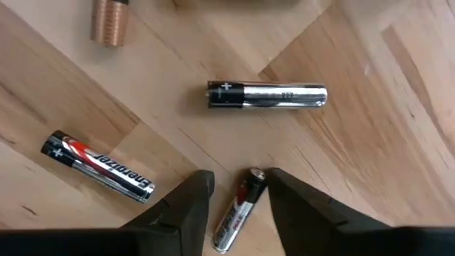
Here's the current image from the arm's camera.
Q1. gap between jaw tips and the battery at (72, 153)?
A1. 69 mm

